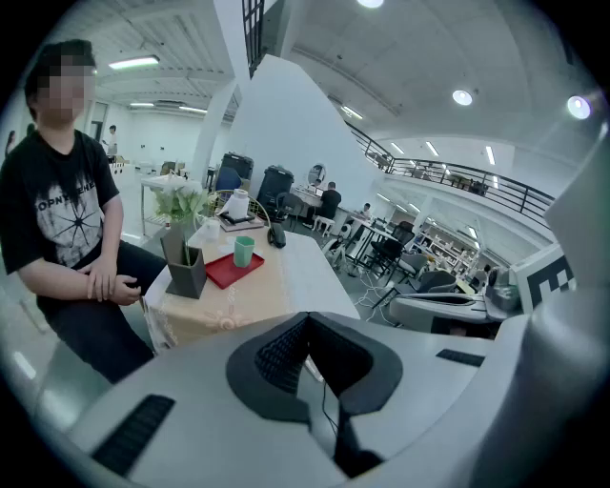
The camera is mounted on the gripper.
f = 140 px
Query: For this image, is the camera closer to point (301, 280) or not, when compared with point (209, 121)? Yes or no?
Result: Yes.
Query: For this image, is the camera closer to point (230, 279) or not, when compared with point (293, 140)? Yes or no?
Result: Yes.
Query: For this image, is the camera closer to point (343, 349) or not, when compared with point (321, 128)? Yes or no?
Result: Yes.
